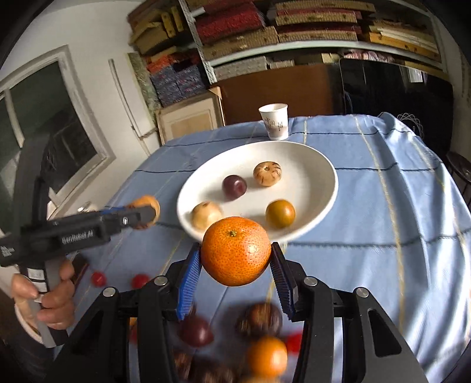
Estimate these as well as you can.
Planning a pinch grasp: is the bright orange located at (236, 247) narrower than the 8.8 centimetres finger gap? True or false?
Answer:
True.
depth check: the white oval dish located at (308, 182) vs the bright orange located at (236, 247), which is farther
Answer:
The white oval dish.
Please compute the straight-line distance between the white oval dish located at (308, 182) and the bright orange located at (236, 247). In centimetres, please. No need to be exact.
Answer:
Approx. 22 centimetres.
